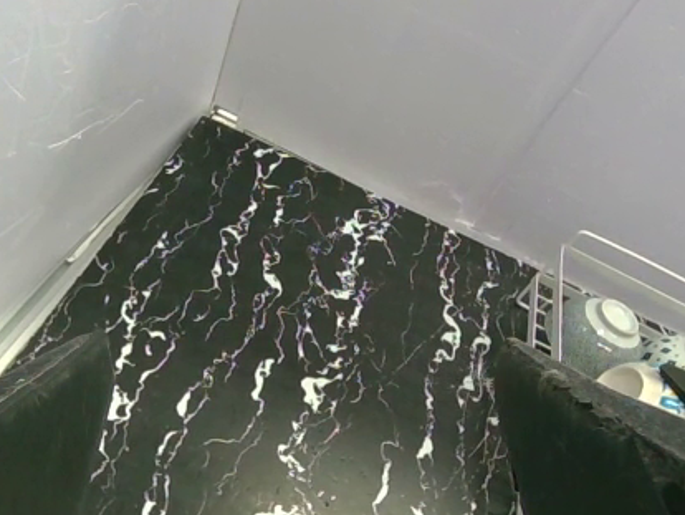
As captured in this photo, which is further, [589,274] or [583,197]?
[589,274]

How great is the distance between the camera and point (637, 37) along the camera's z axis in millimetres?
732

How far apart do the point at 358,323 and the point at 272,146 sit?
12.23 inches

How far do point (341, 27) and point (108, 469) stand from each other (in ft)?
1.861

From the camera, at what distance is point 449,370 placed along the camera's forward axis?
0.727 metres

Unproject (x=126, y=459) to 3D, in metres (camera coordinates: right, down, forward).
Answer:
(-0.178, 0.167, 0.523)

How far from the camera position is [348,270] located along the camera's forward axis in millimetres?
773

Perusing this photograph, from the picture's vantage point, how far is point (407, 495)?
1.966 ft

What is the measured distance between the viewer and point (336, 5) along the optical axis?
30.84 inches

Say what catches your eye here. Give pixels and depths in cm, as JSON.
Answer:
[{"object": "rack", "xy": [652, 279], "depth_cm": 90.9}]

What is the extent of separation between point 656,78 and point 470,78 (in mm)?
207

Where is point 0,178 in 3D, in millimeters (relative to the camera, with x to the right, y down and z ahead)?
(-262, -61, 483)

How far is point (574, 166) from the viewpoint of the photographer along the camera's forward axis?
0.837 meters

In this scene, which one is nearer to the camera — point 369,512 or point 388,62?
point 369,512

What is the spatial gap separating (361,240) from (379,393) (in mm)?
220

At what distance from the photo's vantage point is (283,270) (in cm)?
73.4

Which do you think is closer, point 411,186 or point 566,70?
point 566,70

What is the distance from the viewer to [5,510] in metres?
0.091
